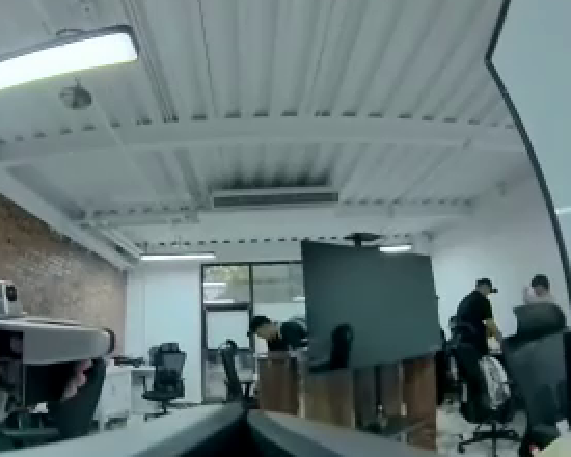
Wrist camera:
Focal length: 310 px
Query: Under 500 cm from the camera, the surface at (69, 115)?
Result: Yes.
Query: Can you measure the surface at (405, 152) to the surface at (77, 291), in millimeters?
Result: ~4393 mm
